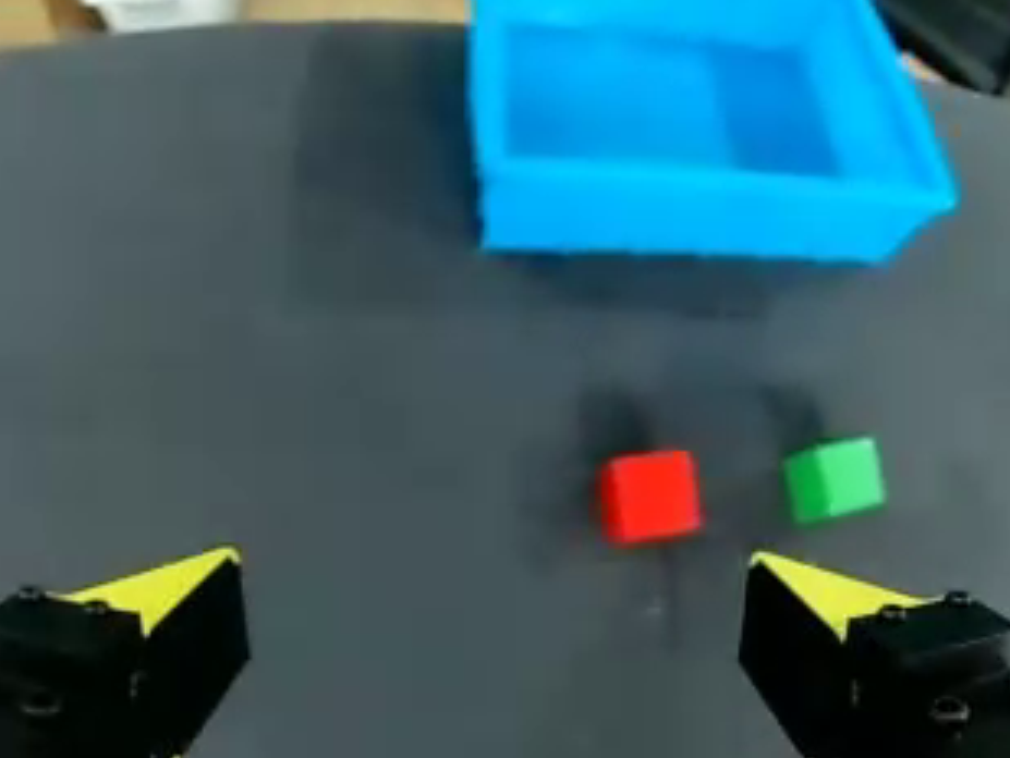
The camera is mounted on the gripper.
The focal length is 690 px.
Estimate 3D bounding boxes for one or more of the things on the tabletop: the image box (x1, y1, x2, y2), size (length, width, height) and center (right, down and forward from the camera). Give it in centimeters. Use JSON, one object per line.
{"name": "red cube", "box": [601, 451, 699, 546], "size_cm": [3.3, 3.2, 2.8], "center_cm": [5.4, 4.9, 26.8]}
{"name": "green cube", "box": [784, 438, 886, 526], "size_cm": [3.4, 3.2, 2.9], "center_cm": [14.3, 4.9, 28.0]}

